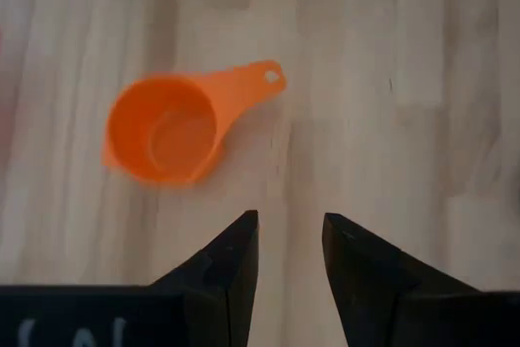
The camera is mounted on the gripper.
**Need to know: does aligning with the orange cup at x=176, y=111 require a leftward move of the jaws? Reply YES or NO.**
YES.

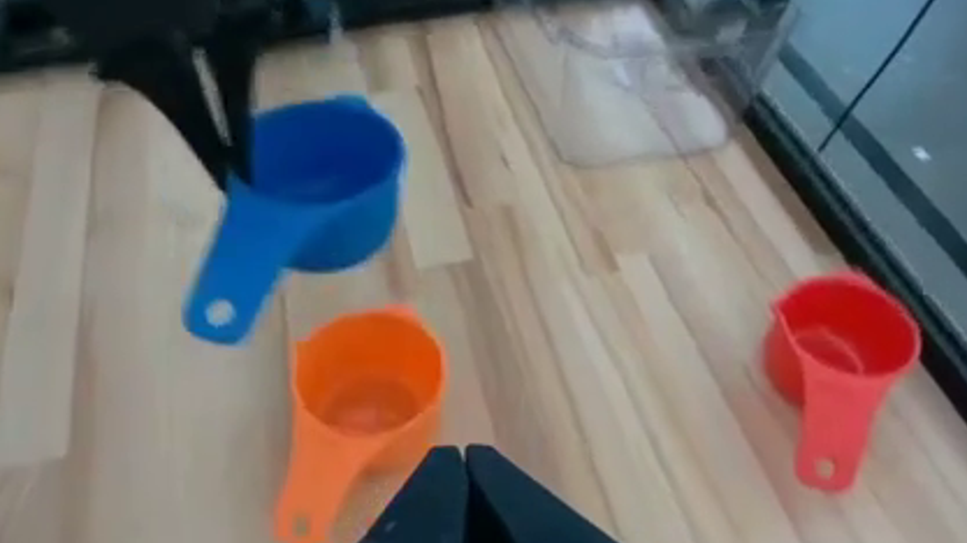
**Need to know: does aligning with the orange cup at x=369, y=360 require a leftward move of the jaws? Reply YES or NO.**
YES.

